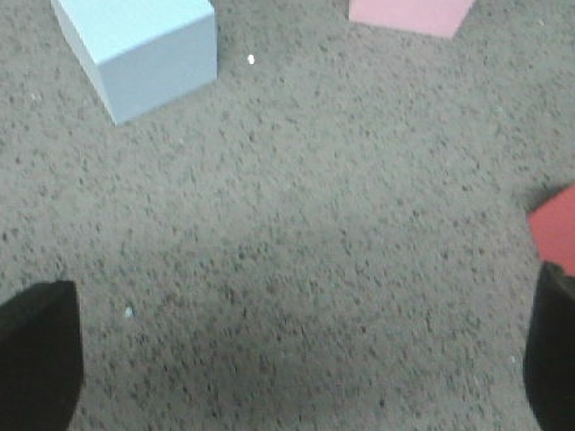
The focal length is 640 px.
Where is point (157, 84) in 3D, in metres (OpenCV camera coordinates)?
(-0.065, -0.065, 0.317)

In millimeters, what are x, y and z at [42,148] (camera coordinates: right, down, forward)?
(-123, -34, 325)

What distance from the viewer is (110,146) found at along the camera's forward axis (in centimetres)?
32.9

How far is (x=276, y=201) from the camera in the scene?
32.8 centimetres

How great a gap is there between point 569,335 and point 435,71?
29.3cm

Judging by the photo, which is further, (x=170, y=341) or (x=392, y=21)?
(x=392, y=21)

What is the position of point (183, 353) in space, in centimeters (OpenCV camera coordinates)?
(-4.8, 6.3, 30.2)

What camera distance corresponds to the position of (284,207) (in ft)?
1.076

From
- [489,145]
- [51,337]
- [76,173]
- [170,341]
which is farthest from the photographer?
[489,145]

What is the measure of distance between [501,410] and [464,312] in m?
0.047

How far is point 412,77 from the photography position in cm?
35.9

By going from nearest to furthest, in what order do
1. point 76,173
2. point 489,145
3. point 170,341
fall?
1. point 170,341
2. point 76,173
3. point 489,145

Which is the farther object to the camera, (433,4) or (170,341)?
(433,4)

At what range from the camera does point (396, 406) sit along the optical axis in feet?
0.995

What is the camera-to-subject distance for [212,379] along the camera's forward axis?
29.9cm

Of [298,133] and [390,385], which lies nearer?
[390,385]

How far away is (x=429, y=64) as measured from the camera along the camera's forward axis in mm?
362

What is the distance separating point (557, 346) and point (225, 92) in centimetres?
27.6

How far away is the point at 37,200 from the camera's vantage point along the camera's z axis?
0.317 m

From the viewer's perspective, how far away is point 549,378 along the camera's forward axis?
0.094m

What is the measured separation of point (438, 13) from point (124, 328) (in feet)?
0.762

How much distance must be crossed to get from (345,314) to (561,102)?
0.178 m

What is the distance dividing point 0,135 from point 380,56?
0.207m
